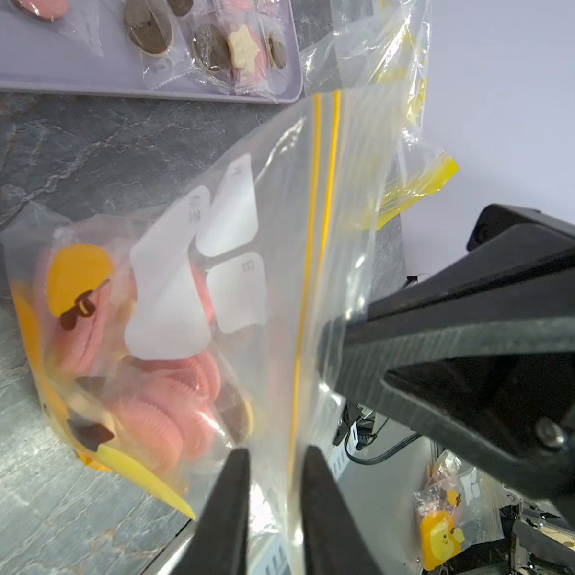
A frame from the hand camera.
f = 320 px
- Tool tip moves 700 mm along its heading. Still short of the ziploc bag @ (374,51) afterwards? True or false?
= False.
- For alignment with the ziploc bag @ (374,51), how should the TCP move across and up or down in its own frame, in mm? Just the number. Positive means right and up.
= [+108, +136]
